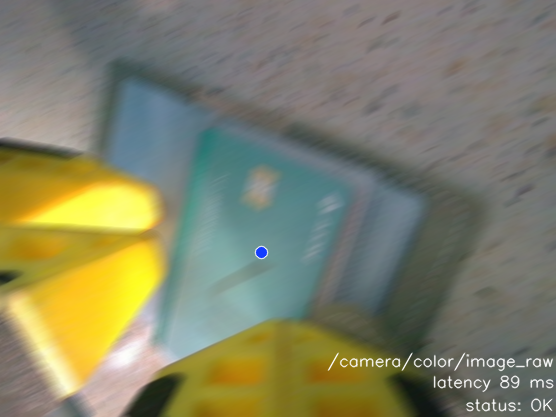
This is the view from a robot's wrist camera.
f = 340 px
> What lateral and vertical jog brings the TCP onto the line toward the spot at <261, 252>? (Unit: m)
left by 0.007 m; up by 0.018 m
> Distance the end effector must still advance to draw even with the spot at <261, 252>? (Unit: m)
0.015 m
